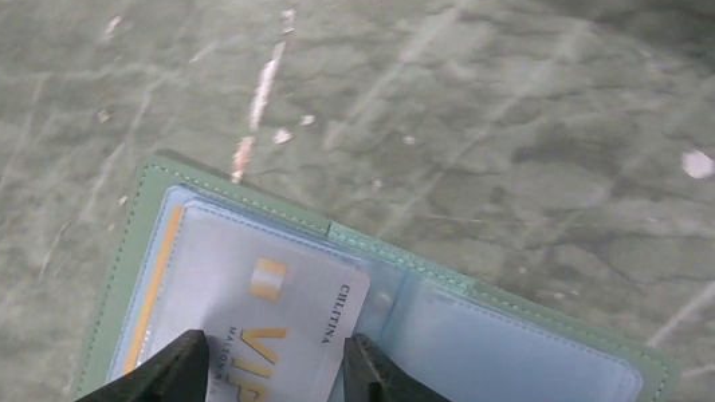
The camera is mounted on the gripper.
Q1. Where does the card holder at column 514, row 361 sit, left or right, with respect to the gripper?
A1. My answer: right.

Q2. Does the silvery credit card at column 275, row 300 lie closer than 1.2 inches to the tips of the claw? True or false?
A2. true

Q3. Estimate the distance between the camera and the card holder at column 514, row 361. Round it.
A3. The depth is 6 inches.

